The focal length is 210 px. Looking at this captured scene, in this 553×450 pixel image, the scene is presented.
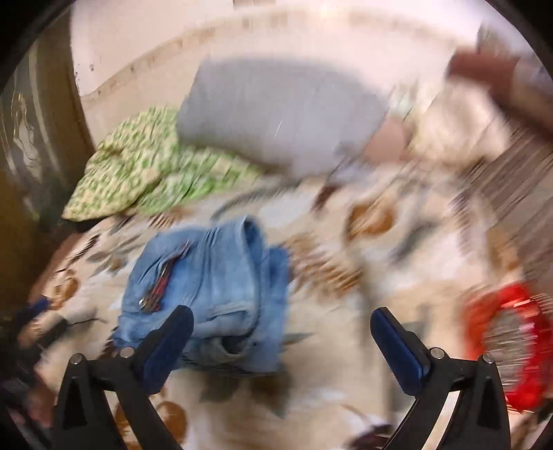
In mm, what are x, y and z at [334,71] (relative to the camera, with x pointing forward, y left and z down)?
(413, -144, -455)

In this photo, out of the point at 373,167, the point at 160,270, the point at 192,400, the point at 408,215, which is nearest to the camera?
the point at 192,400

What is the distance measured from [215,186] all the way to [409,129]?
0.589 meters

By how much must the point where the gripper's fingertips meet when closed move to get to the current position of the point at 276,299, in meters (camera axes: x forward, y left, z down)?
(0.111, 0.005, 0.028)

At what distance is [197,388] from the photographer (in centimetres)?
19.3

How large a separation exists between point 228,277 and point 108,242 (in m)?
0.430

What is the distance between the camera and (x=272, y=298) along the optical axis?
23.8 centimetres

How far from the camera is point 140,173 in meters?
0.454

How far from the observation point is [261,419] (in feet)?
0.548

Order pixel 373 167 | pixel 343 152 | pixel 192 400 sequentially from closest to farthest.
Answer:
pixel 192 400
pixel 343 152
pixel 373 167

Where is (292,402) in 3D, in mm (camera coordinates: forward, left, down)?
(179, -14, 168)

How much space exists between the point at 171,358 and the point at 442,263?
1.240 ft

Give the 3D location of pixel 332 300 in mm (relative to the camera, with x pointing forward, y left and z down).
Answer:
(269, -69, 76)

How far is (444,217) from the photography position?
0.347m

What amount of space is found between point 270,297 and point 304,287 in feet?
0.227

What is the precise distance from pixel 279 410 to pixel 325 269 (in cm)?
20.3

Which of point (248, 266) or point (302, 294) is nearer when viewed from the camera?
point (248, 266)

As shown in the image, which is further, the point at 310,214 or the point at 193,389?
the point at 310,214

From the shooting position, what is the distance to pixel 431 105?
426mm

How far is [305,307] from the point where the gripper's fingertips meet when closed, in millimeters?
149

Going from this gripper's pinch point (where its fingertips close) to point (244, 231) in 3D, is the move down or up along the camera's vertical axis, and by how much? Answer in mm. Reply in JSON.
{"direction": "up", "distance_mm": 51}

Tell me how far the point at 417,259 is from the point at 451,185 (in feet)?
1.104

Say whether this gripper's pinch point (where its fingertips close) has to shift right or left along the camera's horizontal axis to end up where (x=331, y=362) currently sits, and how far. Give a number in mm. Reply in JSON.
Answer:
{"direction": "right", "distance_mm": 57}

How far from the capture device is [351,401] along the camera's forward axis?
17.0 cm

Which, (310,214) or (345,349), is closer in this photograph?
(345,349)

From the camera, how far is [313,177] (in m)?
0.469

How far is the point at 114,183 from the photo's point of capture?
47.7 cm
